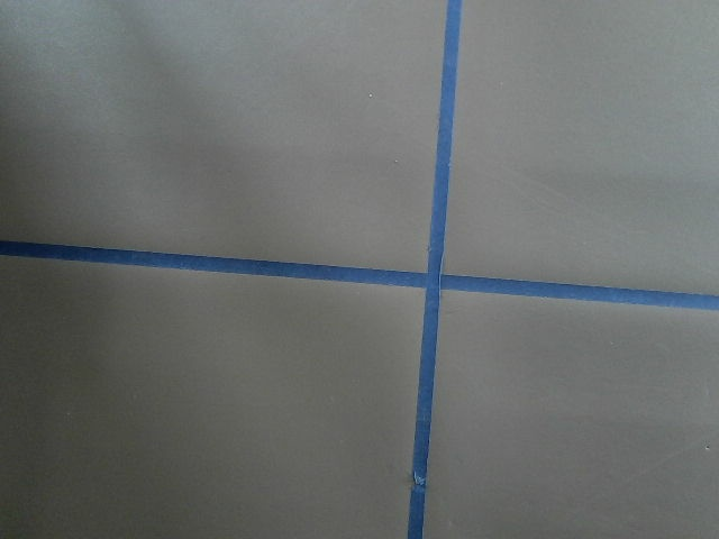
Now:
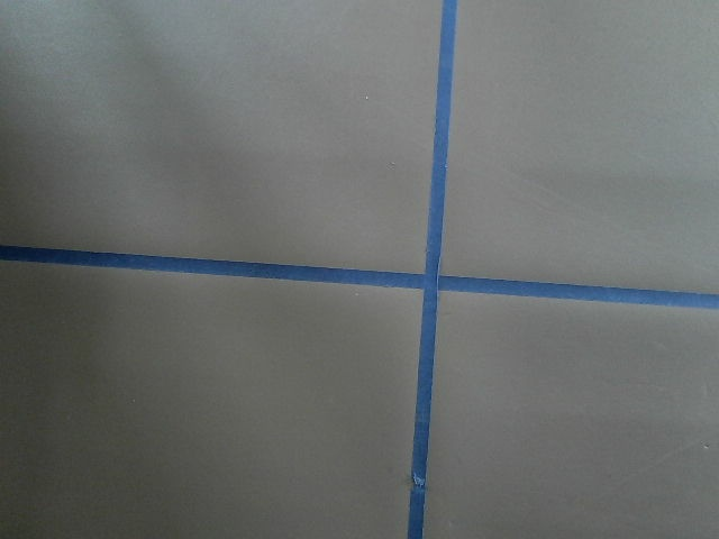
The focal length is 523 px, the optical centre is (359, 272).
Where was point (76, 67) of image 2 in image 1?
[79, 63]
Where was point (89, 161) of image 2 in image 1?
[91, 156]
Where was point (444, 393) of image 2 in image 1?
[445, 392]
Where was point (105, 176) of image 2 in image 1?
[107, 172]
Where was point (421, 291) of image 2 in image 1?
[423, 290]
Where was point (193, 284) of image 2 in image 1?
[195, 281]
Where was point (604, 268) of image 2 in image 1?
[607, 269]
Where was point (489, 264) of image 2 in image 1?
[491, 263]
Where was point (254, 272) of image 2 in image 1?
[256, 269]
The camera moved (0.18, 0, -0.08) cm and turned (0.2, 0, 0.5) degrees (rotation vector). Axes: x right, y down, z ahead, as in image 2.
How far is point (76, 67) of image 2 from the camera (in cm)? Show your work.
In image 1: (79, 63)
Lens distortion: small
Corrected for the turn = (79, 63) rotated by (-0.2, 0, -0.5) degrees = (78, 68)
Parallax in x = 78 − 76 = 2 px, too small to triangulate
Estimated depth ≈ 36.9 cm
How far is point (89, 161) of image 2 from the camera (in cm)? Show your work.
In image 1: (91, 156)
Lens distortion: small
Corrected for the turn = (91, 156) rotated by (-0.2, 0, -0.5) degrees = (90, 160)
Parallax in x = 90 − 89 = 1 px, too small to triangulate
Estimated depth ≈ 36.6 cm
